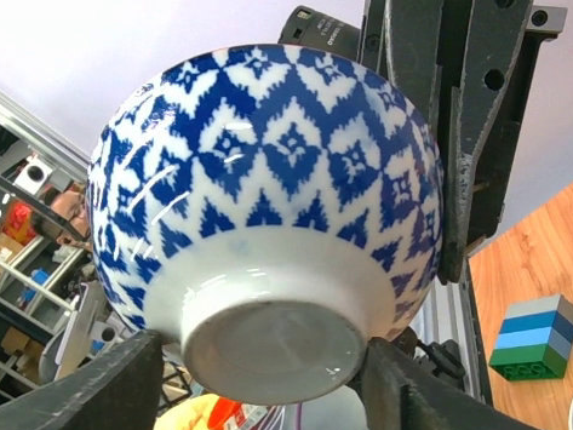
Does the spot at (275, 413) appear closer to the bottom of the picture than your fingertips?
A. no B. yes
B
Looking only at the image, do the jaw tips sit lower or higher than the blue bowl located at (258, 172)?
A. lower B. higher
A
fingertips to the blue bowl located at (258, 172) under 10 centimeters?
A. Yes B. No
A
